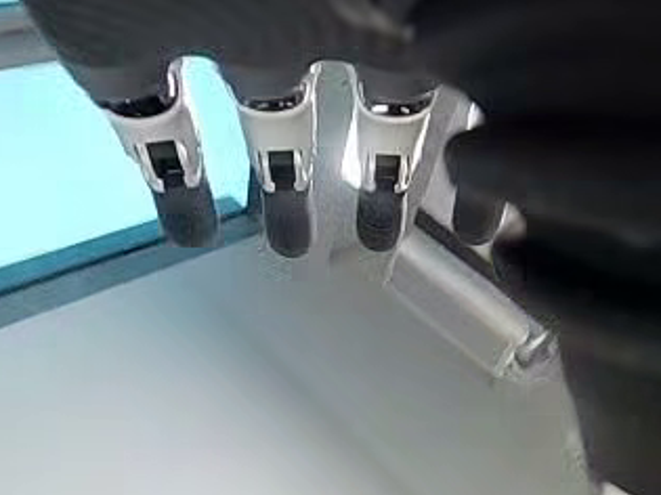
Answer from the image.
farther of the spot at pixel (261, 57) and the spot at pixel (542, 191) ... The spot at pixel (261, 57)
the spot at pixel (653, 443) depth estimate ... 2.5 inches
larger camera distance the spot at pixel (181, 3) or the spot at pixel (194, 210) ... The spot at pixel (194, 210)
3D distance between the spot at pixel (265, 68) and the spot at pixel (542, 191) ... 1.9 inches
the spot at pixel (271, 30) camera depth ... 3.2 inches
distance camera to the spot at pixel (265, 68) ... 3.7 inches
